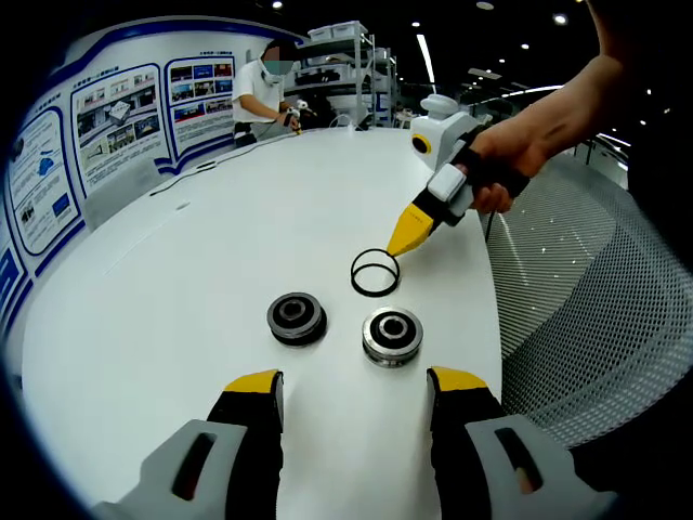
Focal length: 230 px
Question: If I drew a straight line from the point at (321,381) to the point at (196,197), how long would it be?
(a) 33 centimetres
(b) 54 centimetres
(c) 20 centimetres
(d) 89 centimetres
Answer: b

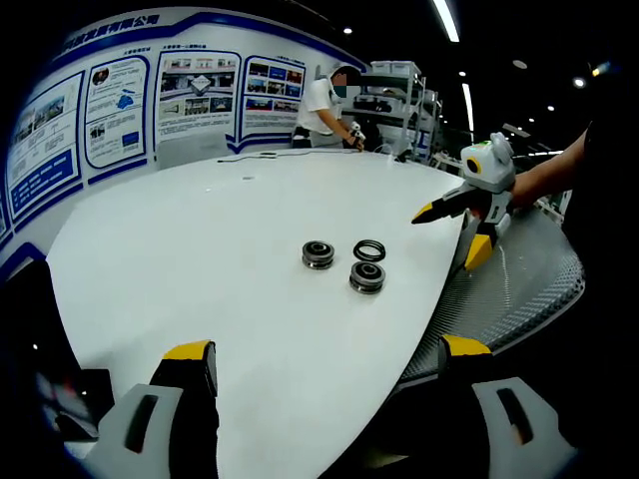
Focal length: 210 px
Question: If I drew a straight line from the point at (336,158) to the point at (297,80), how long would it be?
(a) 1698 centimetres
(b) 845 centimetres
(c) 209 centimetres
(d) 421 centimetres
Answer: c

